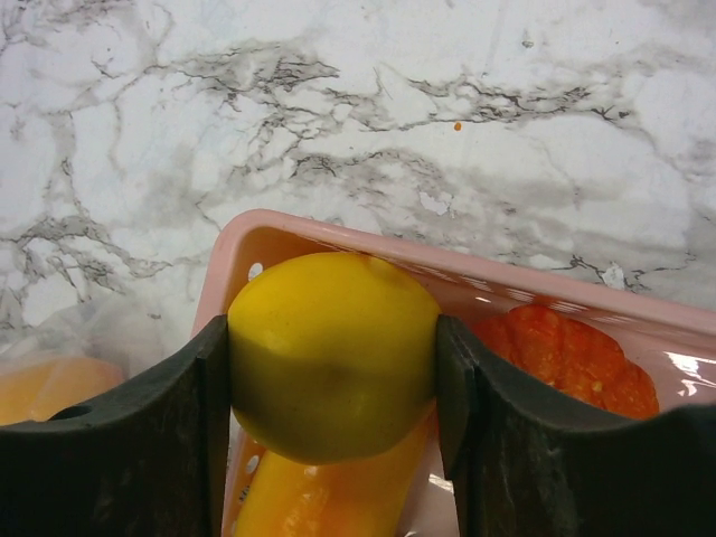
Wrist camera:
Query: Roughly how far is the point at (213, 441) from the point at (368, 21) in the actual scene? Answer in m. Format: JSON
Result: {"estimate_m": 0.216}
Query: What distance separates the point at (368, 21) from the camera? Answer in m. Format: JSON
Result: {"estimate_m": 0.230}
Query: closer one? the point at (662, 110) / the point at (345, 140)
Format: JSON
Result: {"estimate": "point at (662, 110)"}
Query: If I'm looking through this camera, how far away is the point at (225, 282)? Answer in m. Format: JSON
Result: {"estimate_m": 0.153}
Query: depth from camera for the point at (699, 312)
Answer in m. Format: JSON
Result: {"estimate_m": 0.105}
